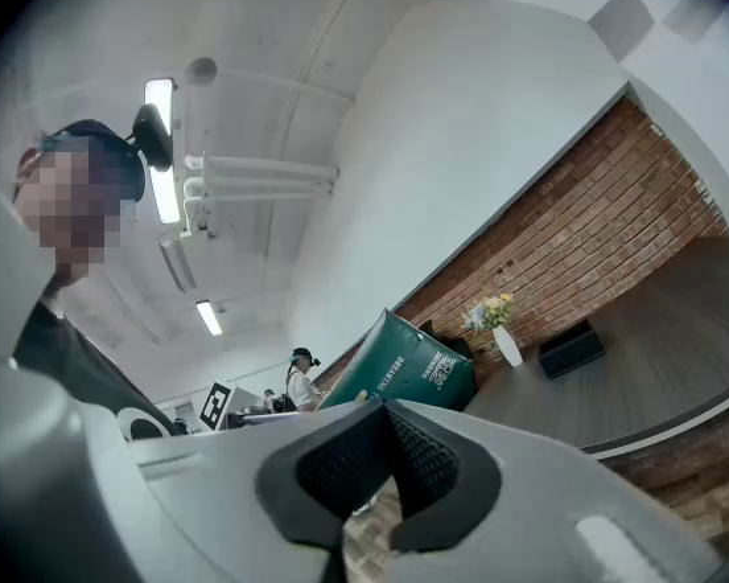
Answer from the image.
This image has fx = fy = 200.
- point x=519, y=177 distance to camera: 69 centimetres.
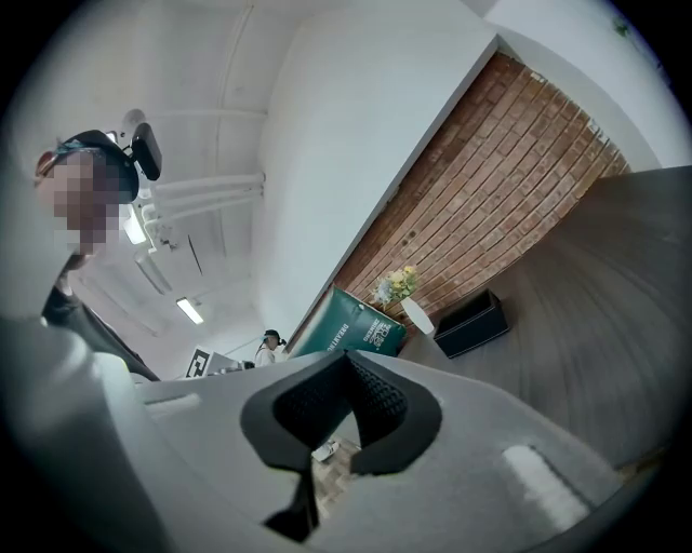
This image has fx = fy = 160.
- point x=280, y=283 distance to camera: 215 centimetres.
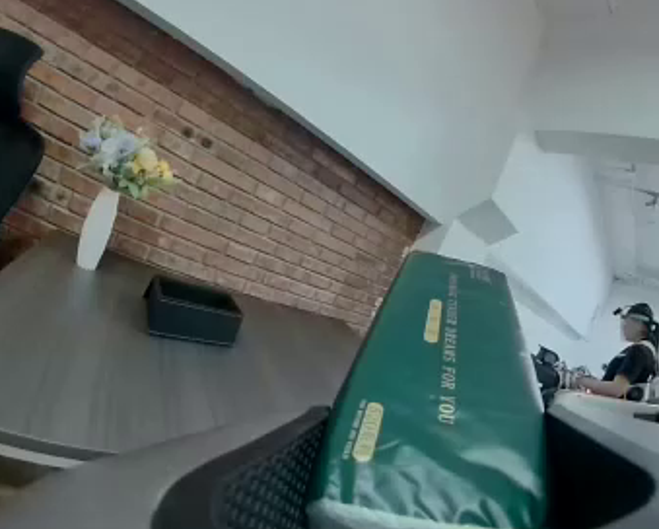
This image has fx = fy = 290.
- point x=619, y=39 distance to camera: 89 centimetres.
